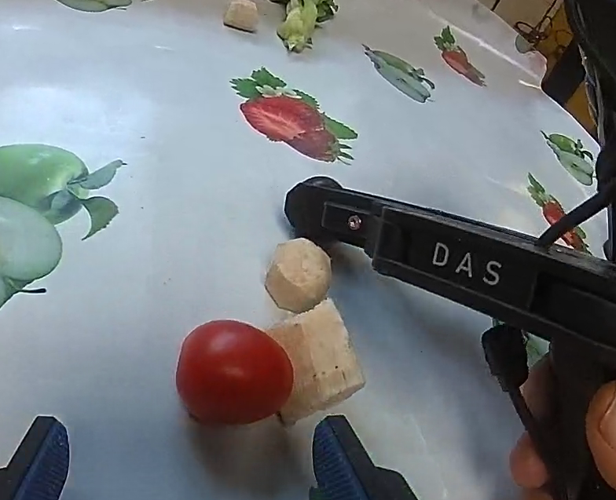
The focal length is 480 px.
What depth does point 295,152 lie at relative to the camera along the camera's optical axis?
0.258 m

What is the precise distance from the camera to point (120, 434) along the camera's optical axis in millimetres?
126

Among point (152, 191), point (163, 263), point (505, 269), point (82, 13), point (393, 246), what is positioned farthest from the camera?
point (82, 13)

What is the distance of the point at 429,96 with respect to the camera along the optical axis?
1.383 feet

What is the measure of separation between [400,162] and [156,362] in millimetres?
212

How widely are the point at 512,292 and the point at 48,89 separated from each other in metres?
0.225

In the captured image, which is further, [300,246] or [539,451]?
[300,246]

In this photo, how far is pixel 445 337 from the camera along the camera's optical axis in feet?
0.711

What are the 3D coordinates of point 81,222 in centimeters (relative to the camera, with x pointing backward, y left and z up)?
(-16.8, 8.4, 1.2)

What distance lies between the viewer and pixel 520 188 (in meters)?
0.385

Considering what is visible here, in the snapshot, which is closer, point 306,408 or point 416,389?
point 306,408

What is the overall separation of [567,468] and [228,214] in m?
0.165

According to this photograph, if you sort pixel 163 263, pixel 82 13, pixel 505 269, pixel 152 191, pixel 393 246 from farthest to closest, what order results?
pixel 82 13 > pixel 152 191 > pixel 163 263 > pixel 393 246 > pixel 505 269

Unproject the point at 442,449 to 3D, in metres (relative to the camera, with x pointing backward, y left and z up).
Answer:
(-0.176, -0.057, -0.076)

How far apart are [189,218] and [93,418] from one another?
3.68 inches

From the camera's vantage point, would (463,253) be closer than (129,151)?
Yes

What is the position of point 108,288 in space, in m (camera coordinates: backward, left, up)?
(-0.155, 0.068, -0.013)

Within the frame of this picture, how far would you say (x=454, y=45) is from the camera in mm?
566

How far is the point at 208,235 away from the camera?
0.192 meters

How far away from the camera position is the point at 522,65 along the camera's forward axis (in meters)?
0.627

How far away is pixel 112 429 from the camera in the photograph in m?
0.126

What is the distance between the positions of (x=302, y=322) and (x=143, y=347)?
0.052 m

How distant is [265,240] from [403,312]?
0.069 meters
